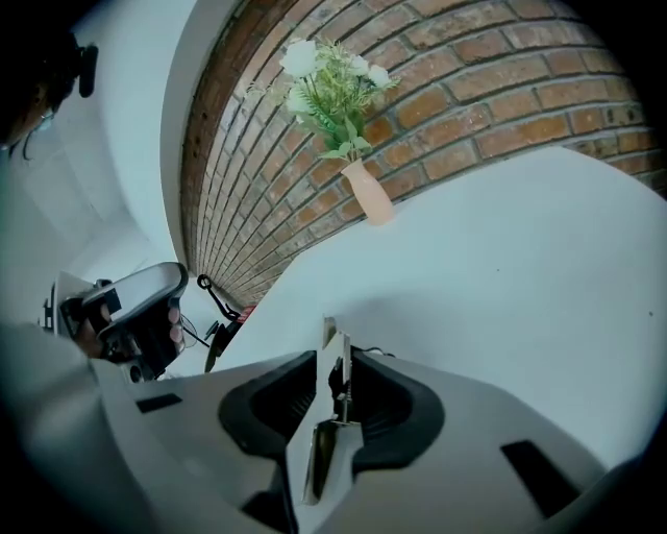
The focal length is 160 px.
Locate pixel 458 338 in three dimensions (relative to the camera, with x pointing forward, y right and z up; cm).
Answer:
(9.2, 9.1, -5.0)

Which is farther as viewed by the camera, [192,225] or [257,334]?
[192,225]

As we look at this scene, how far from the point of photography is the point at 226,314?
156.2 centimetres

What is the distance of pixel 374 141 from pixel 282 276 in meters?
0.45

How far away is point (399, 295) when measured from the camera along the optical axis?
157 mm

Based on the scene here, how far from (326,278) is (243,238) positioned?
60.8cm

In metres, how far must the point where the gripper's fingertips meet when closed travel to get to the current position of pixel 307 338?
0.11

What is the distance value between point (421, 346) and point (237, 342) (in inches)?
16.16

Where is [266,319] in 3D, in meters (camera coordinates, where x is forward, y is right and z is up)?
(0.335, -0.152, -0.113)

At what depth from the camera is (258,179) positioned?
0.43m

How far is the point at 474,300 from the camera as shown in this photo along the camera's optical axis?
100 millimetres

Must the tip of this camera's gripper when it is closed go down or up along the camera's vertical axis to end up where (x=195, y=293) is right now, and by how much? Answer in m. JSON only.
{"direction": "down", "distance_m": 0.294}

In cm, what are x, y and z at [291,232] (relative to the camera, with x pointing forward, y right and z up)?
(54.1, -14.8, 13.4)

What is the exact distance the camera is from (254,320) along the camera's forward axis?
0.38 m

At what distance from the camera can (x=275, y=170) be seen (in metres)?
0.39

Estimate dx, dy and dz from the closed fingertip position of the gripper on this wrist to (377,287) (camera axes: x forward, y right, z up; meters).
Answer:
(0.082, 0.062, 0.032)

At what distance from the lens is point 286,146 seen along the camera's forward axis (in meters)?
0.33

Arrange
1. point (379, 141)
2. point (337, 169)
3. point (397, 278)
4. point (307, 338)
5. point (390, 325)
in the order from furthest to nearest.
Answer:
point (337, 169)
point (379, 141)
point (307, 338)
point (397, 278)
point (390, 325)

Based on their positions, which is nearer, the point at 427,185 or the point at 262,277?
the point at 427,185

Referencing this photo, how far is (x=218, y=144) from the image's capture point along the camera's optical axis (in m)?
0.38

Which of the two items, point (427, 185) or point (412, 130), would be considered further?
point (427, 185)

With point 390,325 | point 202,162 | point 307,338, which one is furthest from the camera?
point 202,162

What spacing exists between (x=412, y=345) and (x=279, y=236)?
572 millimetres

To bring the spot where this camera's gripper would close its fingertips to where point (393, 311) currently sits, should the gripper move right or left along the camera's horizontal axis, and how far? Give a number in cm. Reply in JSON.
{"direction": "right", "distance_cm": 6.7}

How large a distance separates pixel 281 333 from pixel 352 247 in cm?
21.1

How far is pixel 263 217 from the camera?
1.787 ft

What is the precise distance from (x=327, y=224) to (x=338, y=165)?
0.17 meters
